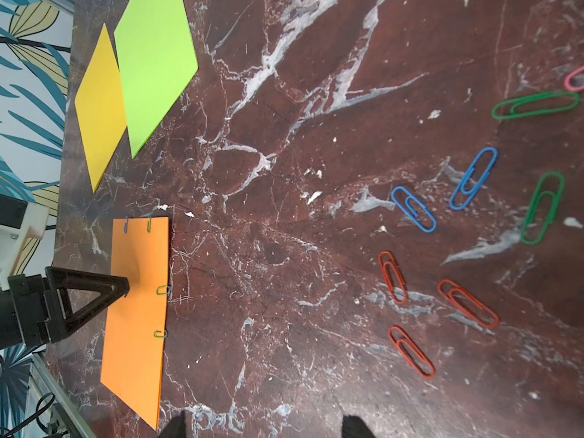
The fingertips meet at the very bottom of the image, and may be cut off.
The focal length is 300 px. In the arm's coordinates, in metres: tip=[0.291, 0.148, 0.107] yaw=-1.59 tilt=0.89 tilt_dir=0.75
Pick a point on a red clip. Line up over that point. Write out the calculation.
Red clip: pixel (405, 339)
Spot straight below the gripper: (379, 375)
Error right in the picture ≈ 0.016 m
Error up in the picture ≈ 0.020 m
Picture right, in the arm's axes = (cos(yaw), sin(yaw)) = (cos(-1.59), sin(-1.59)) = (-0.019, -1.000)
Picture up, in the arm's axes = (-sin(yaw), cos(yaw)) = (1.000, -0.019)
Move = error right · picture right + error up · picture up = 0.016 · (-0.019, -1.000) + 0.020 · (1.000, -0.019) = (0.020, -0.016) m
New position = tip + move = (0.291, 0.148) + (0.020, -0.016) = (0.311, 0.132) m
Distance to move = √(0.020² + (-0.016)²) = 0.026 m
Lined up already (within 0.02 m)? 0.026 ≥ 0.02, so no
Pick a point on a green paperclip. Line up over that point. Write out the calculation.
Green paperclip: pixel (519, 101)
Spot straight below the gripper: (379, 375)
Error right in the picture ≈ 0.070 m
Error up in the picture ≈ 0.121 m
Picture right, in the arm's axes = (cos(yaw), sin(yaw)) = (cos(-1.59), sin(-1.59)) = (-0.019, -1.000)
Picture up, in the arm's axes = (-sin(yaw), cos(yaw)) = (1.000, -0.019)
Move = error right · picture right + error up · picture up = 0.070 · (-0.019, -1.000) + 0.121 · (1.000, -0.019) = (0.120, -0.072) m
New position = tip + move = (0.291, 0.148) + (0.120, -0.072) = (0.411, 0.076) m
Distance to move = √(0.120² + (-0.072)²) = 0.140 m
Lined up already (within 0.02 m)? 0.140 ≥ 0.02, so no
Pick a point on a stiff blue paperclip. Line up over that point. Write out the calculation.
Stiff blue paperclip: pixel (408, 210)
Spot straight below the gripper: (379, 375)
Error right in the picture ≈ 0.021 m
Error up in the picture ≈ 0.084 m
Picture right, in the arm's axes = (cos(yaw), sin(yaw)) = (cos(-1.59), sin(-1.59)) = (-0.019, -1.000)
Picture up, in the arm's axes = (-sin(yaw), cos(yaw)) = (1.000, -0.019)
Move = error right · picture right + error up · picture up = 0.021 · (-0.019, -1.000) + 0.084 · (1.000, -0.019) = (0.084, -0.023) m
New position = tip + move = (0.291, 0.148) + (0.084, -0.023) = (0.375, 0.125) m
Distance to move = √(0.084² + (-0.023)²) = 0.087 m
Lined up already (within 0.02 m)? 0.087 ≥ 0.02, so no
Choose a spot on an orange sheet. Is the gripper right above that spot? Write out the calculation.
Orange sheet: pixel (139, 253)
Spot straight below the gripper: (379, 375)
Error right in the picture ≈ -0.282 m
Error up in the picture ≈ 0.092 m
Picture right, in the arm's axes = (cos(yaw), sin(yaw)) = (cos(-1.59), sin(-1.59)) = (-0.019, -1.000)
Picture up, in the arm's axes = (-sin(yaw), cos(yaw)) = (1.000, -0.019)
Move = error right · picture right + error up · picture up = -0.282 · (-0.019, -1.000) + 0.092 · (1.000, -0.019) = (0.097, 0.280) m
New position = tip + move = (0.291, 0.148) + (0.097, 0.280) = (0.388, 0.428) m
Distance to move = √(0.097² + 0.280²) = 0.296 m
Lined up (within 0.02 m)? 0.296 ≥ 0.02, so no
